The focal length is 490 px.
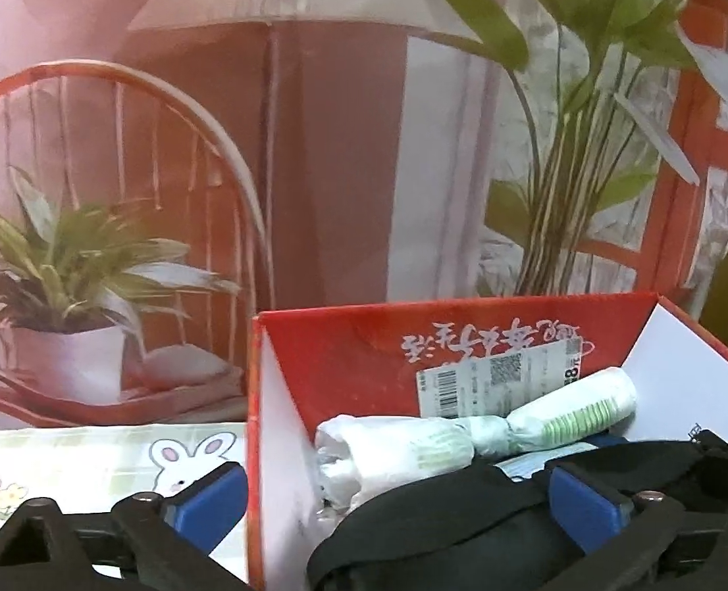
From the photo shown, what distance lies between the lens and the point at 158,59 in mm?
336

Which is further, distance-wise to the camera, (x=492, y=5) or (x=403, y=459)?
(x=492, y=5)

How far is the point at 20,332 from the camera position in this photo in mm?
419

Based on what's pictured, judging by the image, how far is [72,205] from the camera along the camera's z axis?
377 millimetres

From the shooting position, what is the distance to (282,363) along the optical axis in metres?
0.311

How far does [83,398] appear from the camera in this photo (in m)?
0.445

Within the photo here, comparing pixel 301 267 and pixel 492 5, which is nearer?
pixel 492 5

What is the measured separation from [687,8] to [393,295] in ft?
1.417

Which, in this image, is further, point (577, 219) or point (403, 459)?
point (577, 219)

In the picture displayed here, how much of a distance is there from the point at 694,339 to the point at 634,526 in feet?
0.944

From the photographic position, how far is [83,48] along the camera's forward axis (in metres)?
0.323

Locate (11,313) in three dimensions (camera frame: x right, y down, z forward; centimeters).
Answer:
(-36.2, 0.6, 41.1)

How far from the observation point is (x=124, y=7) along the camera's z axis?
0.314m

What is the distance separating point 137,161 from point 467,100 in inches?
11.02

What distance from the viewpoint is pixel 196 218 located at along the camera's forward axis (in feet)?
1.306

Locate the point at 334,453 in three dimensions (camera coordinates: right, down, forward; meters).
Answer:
(-0.019, 0.093, 0.282)

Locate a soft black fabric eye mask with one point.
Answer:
[452, 531]

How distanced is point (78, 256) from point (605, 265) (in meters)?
0.529
